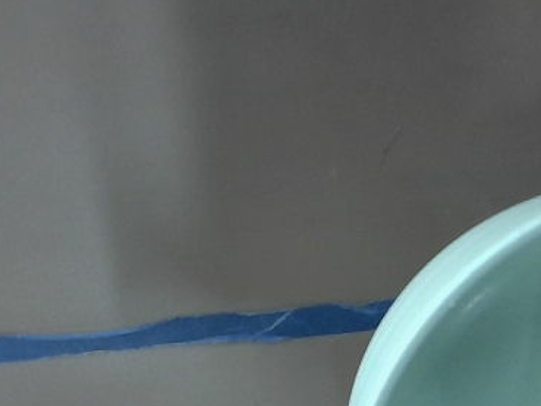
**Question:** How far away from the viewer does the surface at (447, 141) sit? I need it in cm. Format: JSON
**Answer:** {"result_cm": 21.2}

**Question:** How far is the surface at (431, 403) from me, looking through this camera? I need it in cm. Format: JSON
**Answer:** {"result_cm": 18.3}

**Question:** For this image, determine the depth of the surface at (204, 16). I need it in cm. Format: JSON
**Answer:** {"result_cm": 20.3}

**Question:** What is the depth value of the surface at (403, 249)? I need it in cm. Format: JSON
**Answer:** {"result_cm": 21.6}

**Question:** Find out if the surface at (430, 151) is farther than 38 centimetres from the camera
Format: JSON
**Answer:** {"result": false}

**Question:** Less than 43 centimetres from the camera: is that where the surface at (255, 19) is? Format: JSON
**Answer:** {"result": true}

